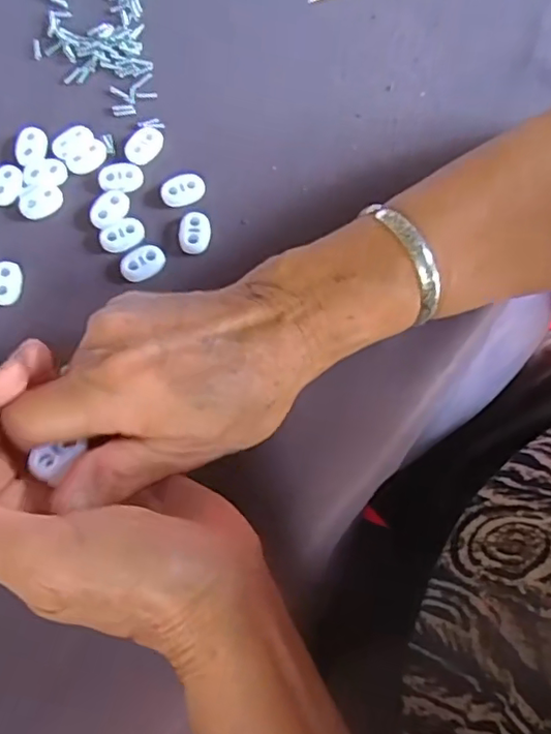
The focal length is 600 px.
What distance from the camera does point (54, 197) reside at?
0.317 metres

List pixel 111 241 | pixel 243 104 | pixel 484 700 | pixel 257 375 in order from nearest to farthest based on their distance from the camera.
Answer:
pixel 257 375, pixel 484 700, pixel 111 241, pixel 243 104

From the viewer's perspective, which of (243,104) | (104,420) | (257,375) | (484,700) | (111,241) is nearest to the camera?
(104,420)

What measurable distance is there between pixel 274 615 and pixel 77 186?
0.787ft

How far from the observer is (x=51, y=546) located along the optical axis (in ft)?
0.582

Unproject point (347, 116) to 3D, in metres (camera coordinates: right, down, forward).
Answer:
(0.039, -0.138, 0.347)

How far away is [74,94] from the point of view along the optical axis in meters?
0.344

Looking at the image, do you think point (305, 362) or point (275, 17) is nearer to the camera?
point (305, 362)

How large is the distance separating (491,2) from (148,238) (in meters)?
0.251

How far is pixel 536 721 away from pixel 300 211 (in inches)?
10.14

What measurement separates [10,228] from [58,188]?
33 millimetres

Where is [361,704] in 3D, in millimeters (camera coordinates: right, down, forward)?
(45, 179, 310)

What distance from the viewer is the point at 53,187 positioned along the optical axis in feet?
1.043

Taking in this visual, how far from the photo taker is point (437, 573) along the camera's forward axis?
303mm

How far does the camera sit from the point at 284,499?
267 mm

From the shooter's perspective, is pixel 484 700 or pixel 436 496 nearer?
pixel 484 700

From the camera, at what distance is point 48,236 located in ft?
1.025

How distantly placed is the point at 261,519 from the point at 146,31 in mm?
284

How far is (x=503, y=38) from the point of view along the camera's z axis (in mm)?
366

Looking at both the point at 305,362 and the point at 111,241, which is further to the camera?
the point at 111,241

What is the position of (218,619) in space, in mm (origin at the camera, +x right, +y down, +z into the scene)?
(-18, 81, 187)

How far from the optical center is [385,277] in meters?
0.250

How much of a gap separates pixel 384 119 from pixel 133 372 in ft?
0.744
